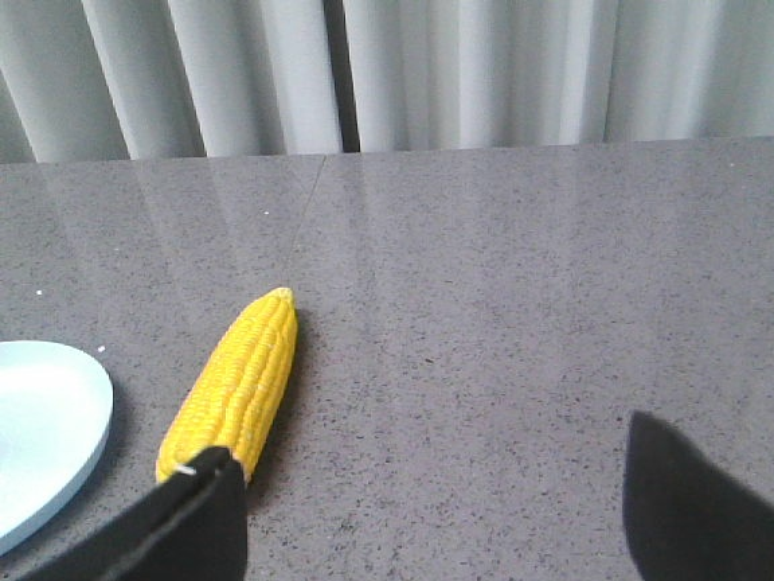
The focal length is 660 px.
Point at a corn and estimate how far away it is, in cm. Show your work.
Position in the image: (229, 409)
Opposite edges: (199, 375), (277, 407)
Size in the image = √((277 - 199)² + (407 - 375)²) = 84 px
Physical size ≈ 4.7 cm
Distance = focal length · physical size / size in the image = 660 · 4.7 / 84 = 36.9 cm
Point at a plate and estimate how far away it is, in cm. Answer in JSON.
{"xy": [55, 389], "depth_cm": 42.0}
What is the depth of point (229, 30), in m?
0.686
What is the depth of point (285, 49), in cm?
68.0
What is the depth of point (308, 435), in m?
0.392
